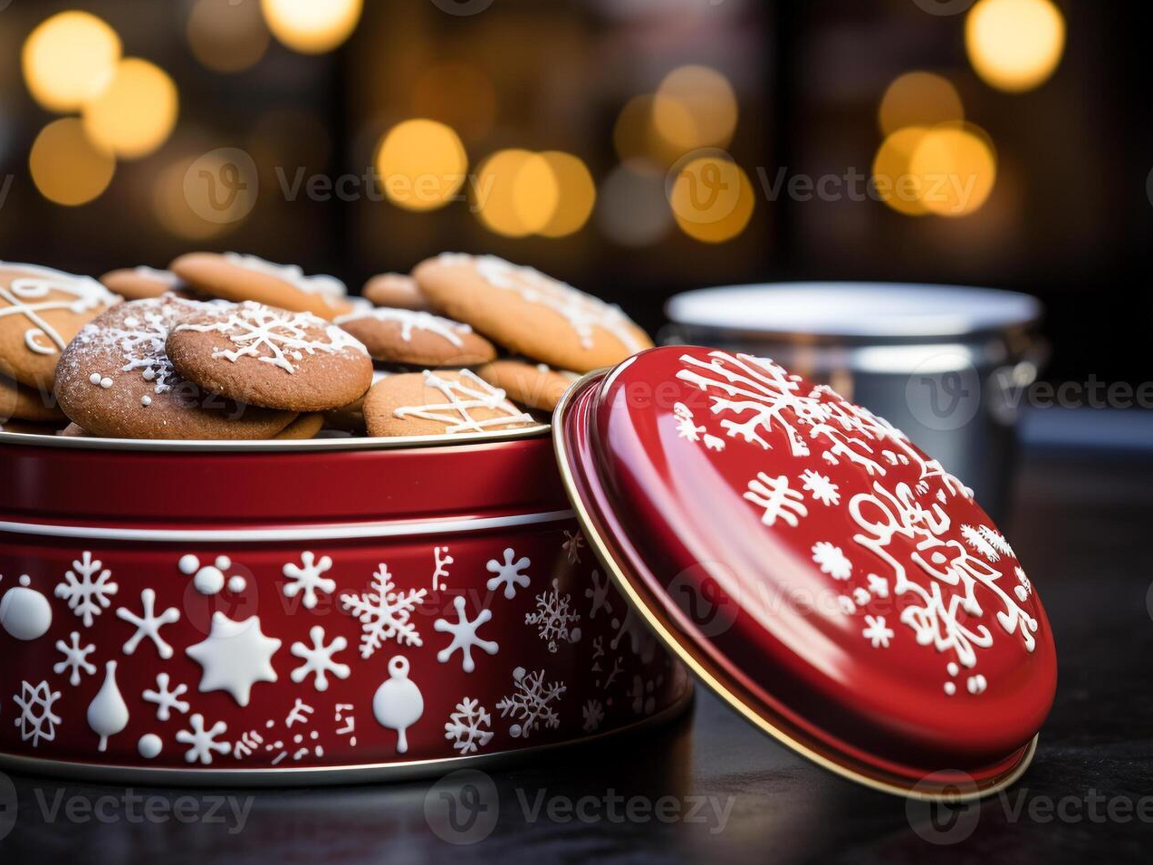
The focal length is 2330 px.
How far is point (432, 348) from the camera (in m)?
0.60
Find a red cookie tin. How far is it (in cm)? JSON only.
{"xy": [233, 604], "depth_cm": 54.9}
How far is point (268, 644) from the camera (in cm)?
55.0
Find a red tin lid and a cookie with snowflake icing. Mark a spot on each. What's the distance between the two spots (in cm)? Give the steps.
Red tin lid: pixel (811, 567), depth ≈ 52.1 cm
Cookie with snowflake icing: pixel (148, 380), depth ≈ 56.0 cm
Gap across the image ≈ 15.8 cm
Depth gap = 56.0 - 52.1 = 3.9 cm
Straight-line distance = sqrt(gap across the image^2 + depth gap^2) = sqrt(15.8^2 + 3.9^2) = 16.3 cm
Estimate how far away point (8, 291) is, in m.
0.61
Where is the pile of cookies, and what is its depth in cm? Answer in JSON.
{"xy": [241, 352], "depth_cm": 55.3}
